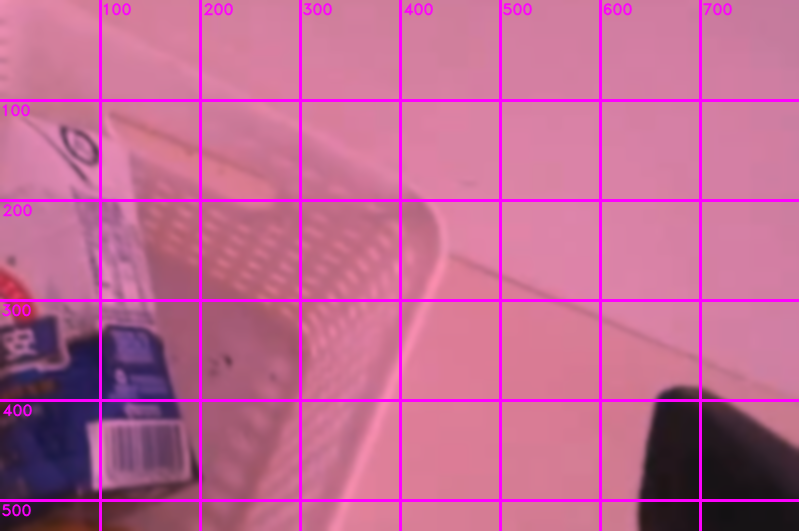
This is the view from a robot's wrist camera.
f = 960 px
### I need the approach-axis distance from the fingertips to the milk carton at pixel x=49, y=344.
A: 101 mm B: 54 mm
A

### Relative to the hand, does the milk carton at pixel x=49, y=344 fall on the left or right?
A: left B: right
A

